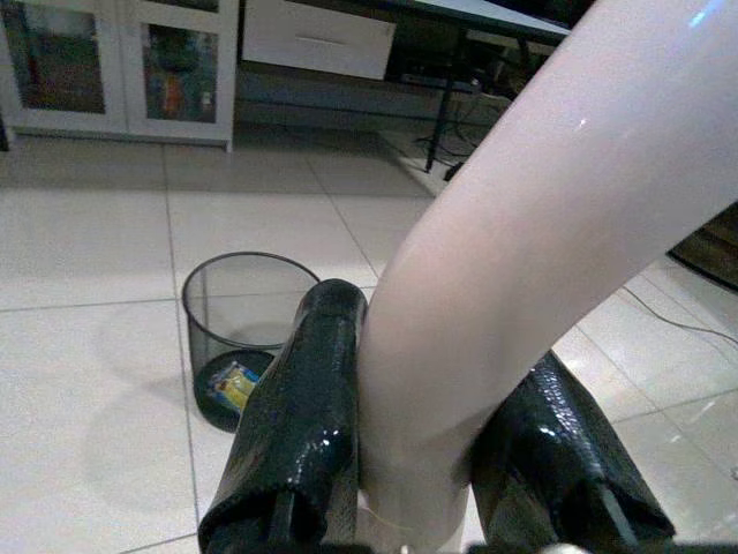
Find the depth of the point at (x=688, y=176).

7.2 cm

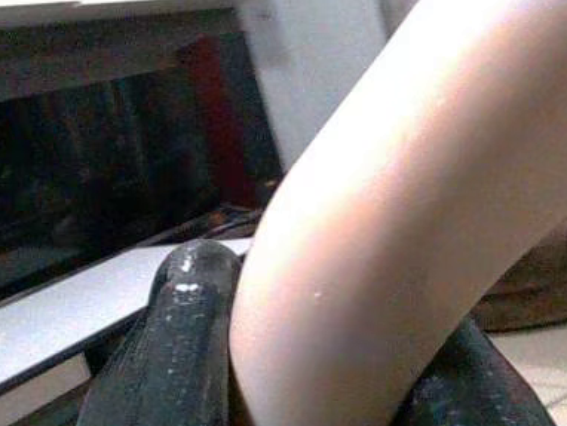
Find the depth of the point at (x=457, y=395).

6.2 cm

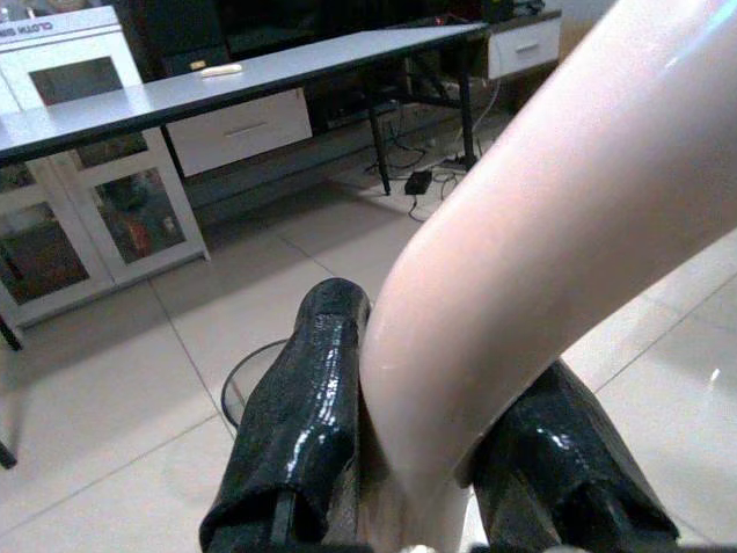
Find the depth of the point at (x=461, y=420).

6.0 cm

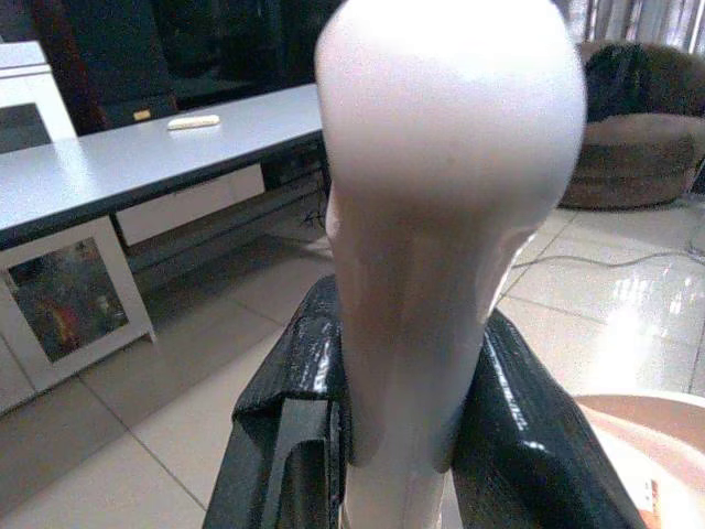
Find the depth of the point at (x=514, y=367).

6.6 cm

